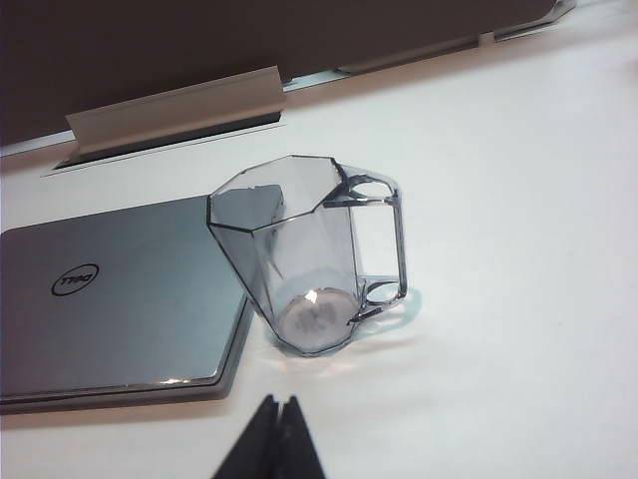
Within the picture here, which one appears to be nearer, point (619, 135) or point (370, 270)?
point (370, 270)

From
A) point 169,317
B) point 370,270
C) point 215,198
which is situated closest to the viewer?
point 215,198

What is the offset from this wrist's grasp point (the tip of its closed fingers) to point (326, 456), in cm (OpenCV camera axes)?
(1.0, 7.2, 13.1)

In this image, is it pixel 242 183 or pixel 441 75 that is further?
pixel 441 75

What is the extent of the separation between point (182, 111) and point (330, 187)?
55.1 centimetres

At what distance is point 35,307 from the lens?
14.27 inches

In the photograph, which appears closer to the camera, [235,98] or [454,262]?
[454,262]

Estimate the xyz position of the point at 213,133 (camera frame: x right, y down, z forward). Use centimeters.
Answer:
(-16.5, -15.6, 67.6)

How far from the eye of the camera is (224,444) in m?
0.25

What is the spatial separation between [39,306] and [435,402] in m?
0.31

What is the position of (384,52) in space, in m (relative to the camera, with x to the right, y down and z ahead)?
(0.093, -0.290, 0.711)

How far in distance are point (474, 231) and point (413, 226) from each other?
4.8cm

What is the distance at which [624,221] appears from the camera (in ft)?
1.03

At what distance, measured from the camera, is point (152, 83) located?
74.5cm

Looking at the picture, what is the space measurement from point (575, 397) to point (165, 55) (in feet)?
2.35

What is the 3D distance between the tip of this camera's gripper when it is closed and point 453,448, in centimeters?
15.2

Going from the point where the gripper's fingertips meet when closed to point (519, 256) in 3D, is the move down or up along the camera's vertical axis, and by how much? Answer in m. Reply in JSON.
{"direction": "up", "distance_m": 0.024}

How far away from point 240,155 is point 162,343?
13.23 inches

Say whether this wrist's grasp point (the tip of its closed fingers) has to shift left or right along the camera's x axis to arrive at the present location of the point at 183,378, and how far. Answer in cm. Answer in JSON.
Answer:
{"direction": "left", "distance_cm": 7.3}

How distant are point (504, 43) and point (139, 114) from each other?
0.59 metres

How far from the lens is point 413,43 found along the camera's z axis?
2.309ft

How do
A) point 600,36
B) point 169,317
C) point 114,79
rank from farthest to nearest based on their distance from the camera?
point 114,79, point 600,36, point 169,317

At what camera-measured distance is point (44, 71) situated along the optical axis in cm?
73.7

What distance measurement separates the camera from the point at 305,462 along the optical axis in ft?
0.26

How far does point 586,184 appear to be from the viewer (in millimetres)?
359

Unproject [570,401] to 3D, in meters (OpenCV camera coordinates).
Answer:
(0.119, 0.079, 0.221)

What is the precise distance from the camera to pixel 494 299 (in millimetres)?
284
